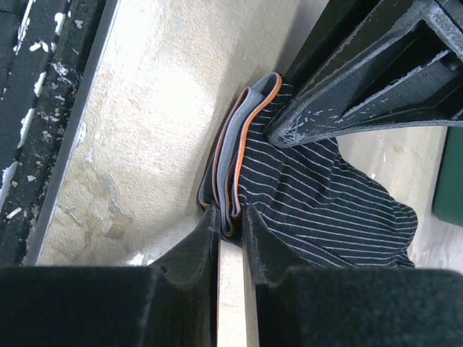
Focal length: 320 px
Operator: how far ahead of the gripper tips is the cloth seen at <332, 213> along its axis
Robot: 0.030 m
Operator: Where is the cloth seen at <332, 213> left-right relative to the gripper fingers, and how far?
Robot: Right 0.066 m
